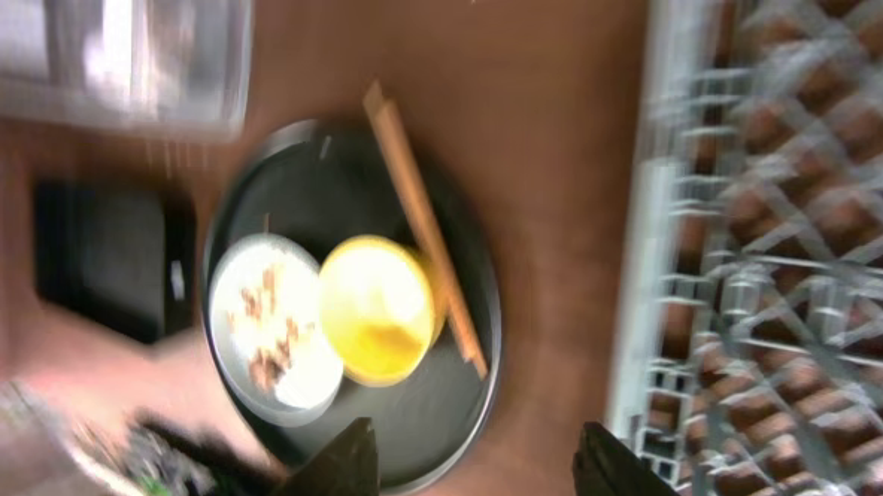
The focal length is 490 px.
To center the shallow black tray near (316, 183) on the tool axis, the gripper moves 0.156 m left and 0.052 m down.
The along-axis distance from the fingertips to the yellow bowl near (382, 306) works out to 0.325 m.
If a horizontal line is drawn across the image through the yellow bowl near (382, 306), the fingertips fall below it.
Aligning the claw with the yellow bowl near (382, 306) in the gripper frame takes 0.087 m left and 0.151 m down.
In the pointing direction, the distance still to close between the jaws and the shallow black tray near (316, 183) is 0.392 m.
